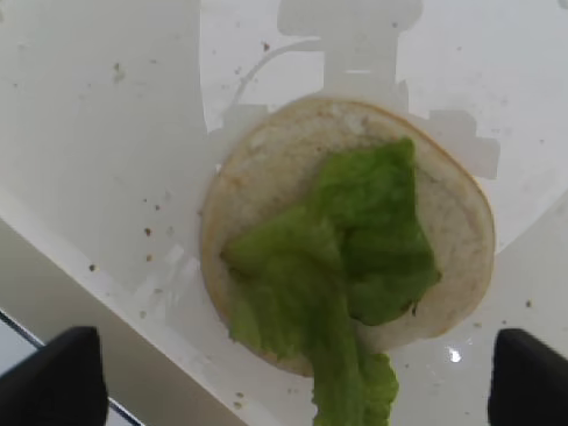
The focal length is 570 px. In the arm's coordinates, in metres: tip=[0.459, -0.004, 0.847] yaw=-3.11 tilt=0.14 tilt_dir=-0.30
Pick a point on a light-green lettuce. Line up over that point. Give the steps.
Light-green lettuce: at (329, 256)
Going straight down, the gripper lands at: (316, 287)
Error right in the image ~ 0.004 m
Error up in the image ~ 0.010 m
Image right, in the arm's axes = (cos(yaw), sin(yaw)) = (cos(-3.11), sin(-3.11)) = (-1.000, -0.032)
Image up, in the arm's axes = (-sin(yaw), cos(yaw)) = (0.032, -1.000)
Move = error right * image right + error up * image up = 0.004 * (-1.000, -0.032) + 0.010 * (0.032, -1.000) = (-0.004, -0.010) m
Goal = tip + move = (0.459, -0.004) + (-0.004, -0.010) = (0.455, -0.014) m
Distance to move = sqrt((-0.004)**2 + (-0.010)**2) = 0.011 m
Already lined up (within 0.02 m)? 0.011 < 0.02, so yes
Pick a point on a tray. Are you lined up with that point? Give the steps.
Tray: at (87, 105)
Going straight down, the gripper lands at: (316, 287)
Error right in the image ~ -0.075 m
Error up in the image ~ 0.044 m
Image right, in the arm's axes = (cos(yaw), sin(yaw)) = (cos(-3.11), sin(-3.11)) = (-1.000, -0.032)
Image up, in the arm's axes = (-sin(yaw), cos(yaw)) = (0.032, -1.000)
Move = error right * image right + error up * image up = -0.075 * (-1.000, -0.032) + 0.044 * (0.032, -1.000) = (0.076, -0.042) m
Goal = tip + move = (0.459, -0.004) + (0.076, -0.042) = (0.535, -0.046) m
Distance to move = sqrt(0.076**2 + (-0.042)**2) = 0.087 m
Lined up (within 0.02 m)? 0.087 >= 0.02, so no
